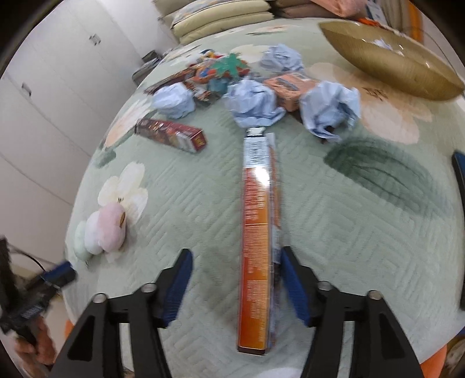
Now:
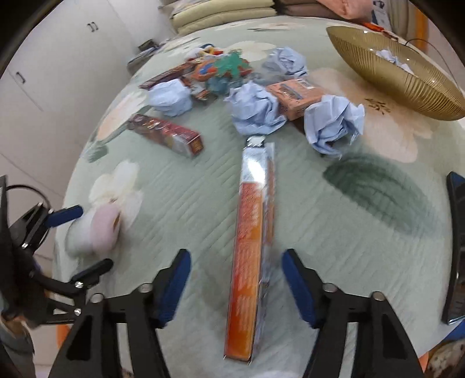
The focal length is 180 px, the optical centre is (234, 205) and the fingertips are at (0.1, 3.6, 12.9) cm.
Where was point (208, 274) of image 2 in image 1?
[214, 265]
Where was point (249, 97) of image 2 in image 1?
[246, 92]
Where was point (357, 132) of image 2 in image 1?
[354, 116]
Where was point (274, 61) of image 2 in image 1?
[270, 59]
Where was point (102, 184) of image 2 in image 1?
[110, 186]
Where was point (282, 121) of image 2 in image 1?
[280, 112]
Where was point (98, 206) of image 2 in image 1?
[105, 206]
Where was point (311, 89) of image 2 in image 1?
[307, 81]
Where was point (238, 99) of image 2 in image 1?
[236, 94]
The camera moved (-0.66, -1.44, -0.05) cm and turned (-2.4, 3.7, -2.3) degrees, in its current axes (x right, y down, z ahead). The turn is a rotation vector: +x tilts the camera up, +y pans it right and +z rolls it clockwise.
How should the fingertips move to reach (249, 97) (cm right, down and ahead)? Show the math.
Match in image 1: (246, 92)
Lens distortion: too large to triangulate
Depth: about 13.6 cm
Right of the camera: about 1.3 cm
Down from the camera: about -9.4 cm
From the fingertips = (right, down, depth) - fingertips = (1.3, -9.4, 13.6) - (0.1, 3.6, 12.9) = (1.2, -13.0, 0.7) cm
Between the fingers? no
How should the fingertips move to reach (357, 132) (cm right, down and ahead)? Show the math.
Match in image 1: (354, 116)
Lens distortion: too large to triangulate
Depth: about 11.4 cm
Right of the camera: about 10.2 cm
Down from the camera: about -6.1 cm
From the fingertips = (right, down, depth) - fingertips = (10.2, -6.1, 11.4) - (0.1, 3.6, 12.9) = (10.1, -9.7, -1.5) cm
Between the fingers? no
